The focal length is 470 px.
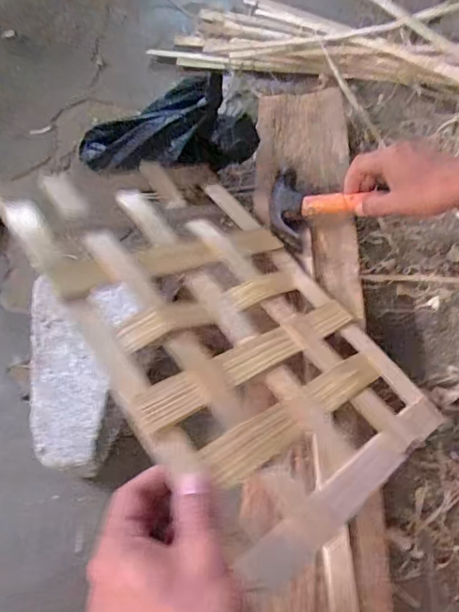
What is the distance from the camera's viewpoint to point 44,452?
387 millimetres

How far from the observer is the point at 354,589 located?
33.4 cm

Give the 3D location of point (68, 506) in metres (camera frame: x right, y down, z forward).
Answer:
(-0.142, 0.177, 0.423)

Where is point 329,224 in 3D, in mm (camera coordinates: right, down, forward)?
(107, -87, 495)

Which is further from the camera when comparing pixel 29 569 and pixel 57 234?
pixel 29 569

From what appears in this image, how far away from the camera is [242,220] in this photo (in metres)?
0.482

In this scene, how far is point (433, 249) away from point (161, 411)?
0.390 meters

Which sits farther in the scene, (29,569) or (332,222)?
(332,222)

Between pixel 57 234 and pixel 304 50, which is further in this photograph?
pixel 304 50

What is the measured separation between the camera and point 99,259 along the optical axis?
0.361 m

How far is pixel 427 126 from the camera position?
621 mm

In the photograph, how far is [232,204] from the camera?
1.630ft

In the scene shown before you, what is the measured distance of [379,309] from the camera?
498mm

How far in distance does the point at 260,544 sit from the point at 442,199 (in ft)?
1.048

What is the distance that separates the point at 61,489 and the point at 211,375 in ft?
0.668

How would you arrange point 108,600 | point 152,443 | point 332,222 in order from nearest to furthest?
1. point 108,600
2. point 152,443
3. point 332,222

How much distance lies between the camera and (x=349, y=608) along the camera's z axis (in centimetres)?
33.0

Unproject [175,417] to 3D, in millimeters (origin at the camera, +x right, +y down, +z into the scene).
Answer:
(-34, 72, 304)

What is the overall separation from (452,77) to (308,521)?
0.659 m

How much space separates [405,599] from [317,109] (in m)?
0.557

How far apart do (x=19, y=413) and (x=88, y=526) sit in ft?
0.425

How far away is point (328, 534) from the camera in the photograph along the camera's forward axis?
0.293 m

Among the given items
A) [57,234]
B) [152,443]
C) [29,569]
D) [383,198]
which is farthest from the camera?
[383,198]
